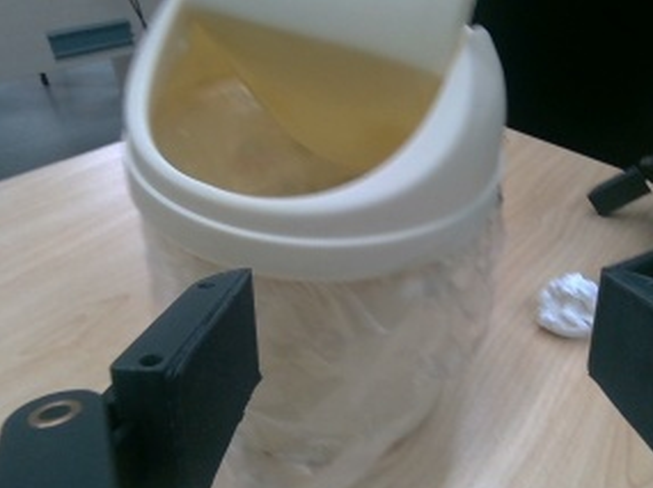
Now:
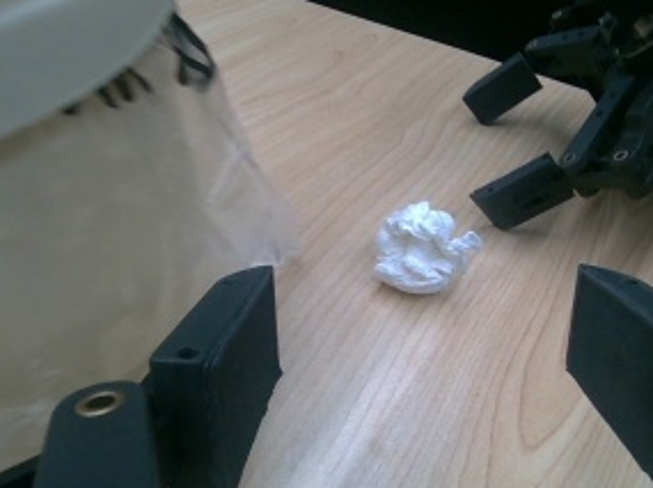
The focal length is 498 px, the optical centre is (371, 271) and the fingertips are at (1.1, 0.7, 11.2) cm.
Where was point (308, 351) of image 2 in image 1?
[495, 369]
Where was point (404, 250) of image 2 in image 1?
[561, 305]
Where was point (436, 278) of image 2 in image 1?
[584, 326]
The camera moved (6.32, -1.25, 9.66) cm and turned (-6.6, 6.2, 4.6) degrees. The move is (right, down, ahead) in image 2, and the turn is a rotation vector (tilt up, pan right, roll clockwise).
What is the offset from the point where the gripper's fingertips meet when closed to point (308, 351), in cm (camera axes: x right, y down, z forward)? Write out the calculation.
Match in image 1: (495, 369)
Lens distortion: small
Without the rotation = (495, 369) rotated by (6.6, -6.2, -4.6) degrees = (443, 301)
Parallax in x = 443 - 308 = 135 px
Pixels from centre = 443 - 371 = 72 px
Depth = (focal length * move right - pixels from centre * move ahead) / parallax = (498 * 6.32 - 72 * 9.66) / 135 = (3147.36 - 695.52) / 135 = 2451.84 / 135 = 18.2 cm
Right of the camera = (x - centre x) * depth / focal length = (308 - 371) * 18.2 / 498 = -2.3 cm
Down from the camera = (y - centre y) * depth / focal length = (351 - 271) * 18.2 / 498 = 2.9 cm
From the fingertips = (right, down, depth) - fingertips = (-2.3, 2.9, 18.2) - (1.1, 0.7, 11.2) = (-3.4, 2.2, 7.0) cm
Between the fingers? no
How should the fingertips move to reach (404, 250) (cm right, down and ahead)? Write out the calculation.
Match in image 1: (561, 305)
Lens distortion: small
Without the rotation = (561, 305) rotated by (6.6, -6.2, -4.6) degrees = (501, 235)
Parallax in x = 501 - 404 = 97 px
Pixels from centre = 501 - 371 = 130 px
Depth = (focal length * move right - pixels from centre * move ahead) / parallax = (498 * 6.32 - 130 * 9.66) / 97 = (3147.36 - 1255.8) / 97 = 1891.56 / 97 = 19.5 cm
Right of the camera = (x - centre x) * depth / focal length = (404 - 371) * 19.5 / 498 = 1.3 cm
Down from the camera = (y - centre y) * depth / focal length = (250 - 271) * 19.5 / 498 = -0.8 cm
From the fingertips = (right, down, depth) - fingertips = (1.3, -0.8, 19.5) - (1.1, 0.7, 11.2) = (0.2, -1.5, 8.3) cm
Between the fingers? no
